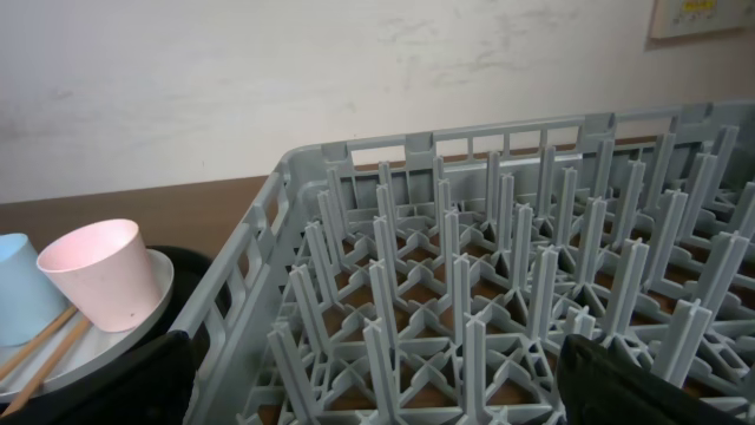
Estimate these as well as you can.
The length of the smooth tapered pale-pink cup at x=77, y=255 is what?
98 millimeters
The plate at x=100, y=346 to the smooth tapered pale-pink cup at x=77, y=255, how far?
84 millimeters
